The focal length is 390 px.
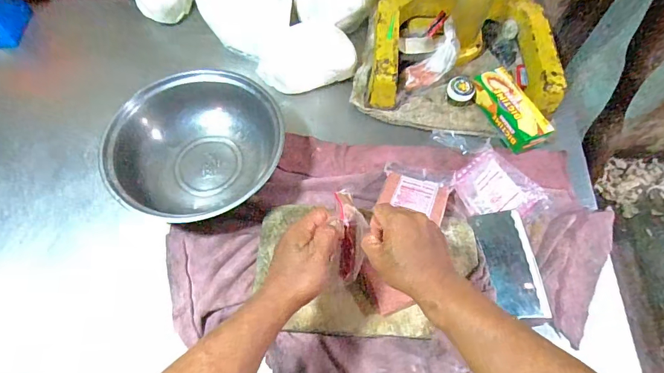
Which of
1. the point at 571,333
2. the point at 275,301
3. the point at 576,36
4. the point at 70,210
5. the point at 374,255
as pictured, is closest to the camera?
the point at 275,301

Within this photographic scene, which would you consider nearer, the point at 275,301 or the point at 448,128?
the point at 275,301

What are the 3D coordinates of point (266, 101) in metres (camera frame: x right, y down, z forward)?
(-0.109, -0.141, 0.648)

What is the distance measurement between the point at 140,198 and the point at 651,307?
1.777 metres

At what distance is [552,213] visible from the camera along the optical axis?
2.164 feet

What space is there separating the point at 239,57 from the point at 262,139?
22.6cm

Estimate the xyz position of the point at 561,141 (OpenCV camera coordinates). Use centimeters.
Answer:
(42.9, -8.4, 73.0)

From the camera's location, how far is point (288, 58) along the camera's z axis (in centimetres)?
77.5

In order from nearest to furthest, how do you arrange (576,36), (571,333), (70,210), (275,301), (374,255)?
(275,301) → (374,255) → (571,333) → (70,210) → (576,36)

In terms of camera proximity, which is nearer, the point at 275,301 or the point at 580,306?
the point at 275,301

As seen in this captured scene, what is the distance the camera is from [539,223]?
2.144 feet

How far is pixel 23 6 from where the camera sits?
0.812m

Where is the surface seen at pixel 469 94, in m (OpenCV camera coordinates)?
(0.259, -0.173, 0.734)

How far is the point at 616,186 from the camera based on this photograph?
5.159 feet

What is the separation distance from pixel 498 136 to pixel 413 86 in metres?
0.185

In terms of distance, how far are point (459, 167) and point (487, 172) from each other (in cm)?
4.8

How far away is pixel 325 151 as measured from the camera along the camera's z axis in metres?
0.709

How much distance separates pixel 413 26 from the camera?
0.800 metres

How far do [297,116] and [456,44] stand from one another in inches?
13.00

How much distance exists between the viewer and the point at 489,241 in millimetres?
644

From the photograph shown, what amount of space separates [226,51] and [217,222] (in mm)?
381

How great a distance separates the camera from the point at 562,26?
3.320 feet

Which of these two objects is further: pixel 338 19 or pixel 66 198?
pixel 338 19
